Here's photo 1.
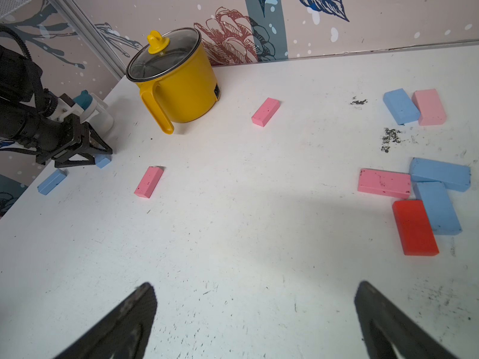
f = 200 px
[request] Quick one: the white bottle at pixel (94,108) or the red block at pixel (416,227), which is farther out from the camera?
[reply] the white bottle
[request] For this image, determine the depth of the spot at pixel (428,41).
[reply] 15.2 inches
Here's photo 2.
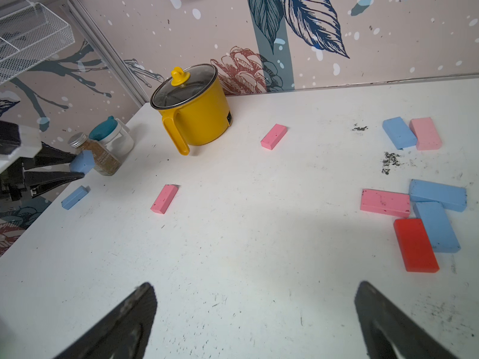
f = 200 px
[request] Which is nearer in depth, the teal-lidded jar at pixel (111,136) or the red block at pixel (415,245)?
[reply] the red block
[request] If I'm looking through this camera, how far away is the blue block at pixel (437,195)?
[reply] 10.1 inches
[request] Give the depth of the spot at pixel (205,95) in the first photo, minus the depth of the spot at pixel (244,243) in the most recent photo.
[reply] 4.9 inches
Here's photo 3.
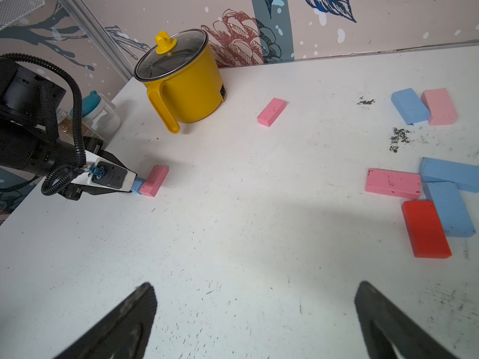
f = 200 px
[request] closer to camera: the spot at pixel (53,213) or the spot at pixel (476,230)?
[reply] the spot at pixel (476,230)
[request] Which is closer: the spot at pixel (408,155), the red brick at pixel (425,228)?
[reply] the red brick at pixel (425,228)
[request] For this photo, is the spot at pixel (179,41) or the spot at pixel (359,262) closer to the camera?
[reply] the spot at pixel (359,262)
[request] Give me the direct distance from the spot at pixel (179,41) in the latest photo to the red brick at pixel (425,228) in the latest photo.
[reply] 20.0 inches
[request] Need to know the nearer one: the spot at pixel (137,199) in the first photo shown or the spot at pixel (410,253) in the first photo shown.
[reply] the spot at pixel (410,253) in the first photo shown
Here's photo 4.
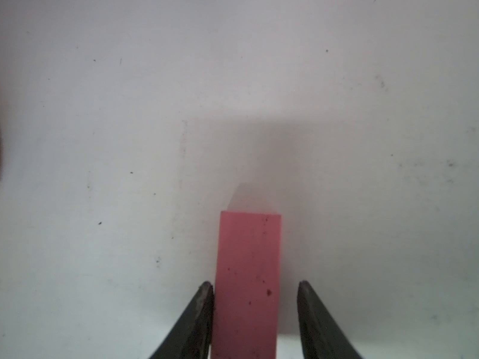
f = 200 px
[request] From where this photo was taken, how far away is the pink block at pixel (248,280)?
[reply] 3.4 inches
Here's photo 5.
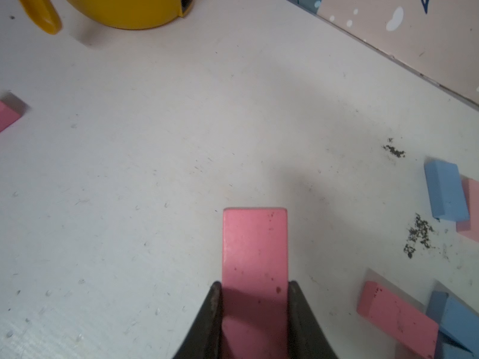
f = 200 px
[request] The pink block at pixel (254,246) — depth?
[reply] 3.5 inches
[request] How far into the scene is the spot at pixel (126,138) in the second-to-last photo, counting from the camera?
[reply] 4.6 inches
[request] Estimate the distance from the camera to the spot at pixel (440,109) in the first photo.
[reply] 11.1 inches
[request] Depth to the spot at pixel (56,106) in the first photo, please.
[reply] 17.3 inches
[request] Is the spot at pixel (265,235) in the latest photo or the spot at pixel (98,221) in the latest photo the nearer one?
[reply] the spot at pixel (265,235) in the latest photo
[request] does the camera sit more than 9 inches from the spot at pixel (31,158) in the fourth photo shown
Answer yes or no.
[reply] no
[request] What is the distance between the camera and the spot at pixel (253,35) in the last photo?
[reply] 10.6 inches
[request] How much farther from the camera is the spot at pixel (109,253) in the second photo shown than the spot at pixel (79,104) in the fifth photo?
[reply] 8.3 inches
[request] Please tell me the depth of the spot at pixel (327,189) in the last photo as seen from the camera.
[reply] 8.2 inches
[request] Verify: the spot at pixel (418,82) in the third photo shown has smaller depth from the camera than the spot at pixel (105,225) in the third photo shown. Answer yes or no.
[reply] yes
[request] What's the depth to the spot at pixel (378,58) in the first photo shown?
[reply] 15.4 inches
